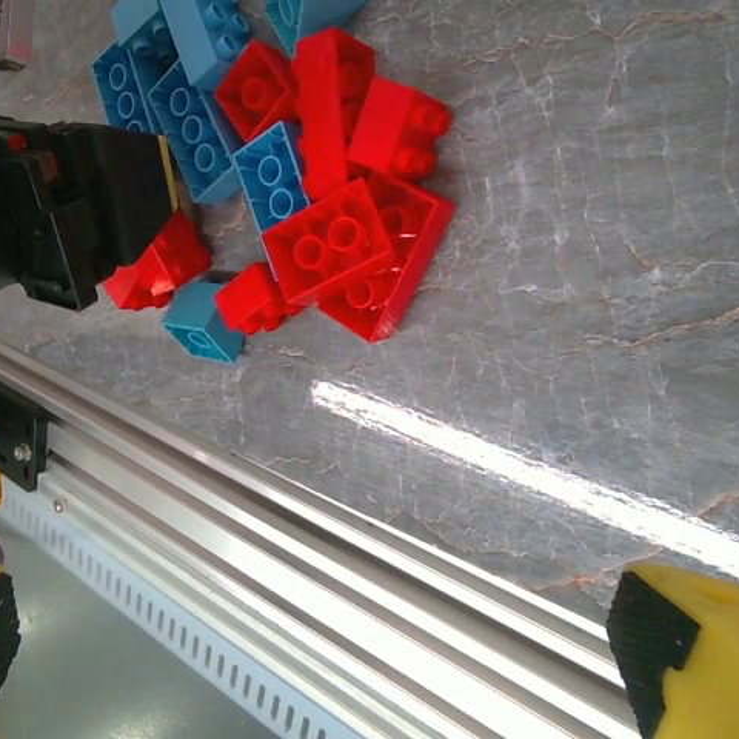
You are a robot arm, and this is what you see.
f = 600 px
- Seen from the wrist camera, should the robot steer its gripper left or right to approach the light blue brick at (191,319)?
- left
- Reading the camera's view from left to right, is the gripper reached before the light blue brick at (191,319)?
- no
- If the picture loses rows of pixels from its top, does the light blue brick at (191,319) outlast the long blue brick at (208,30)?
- yes
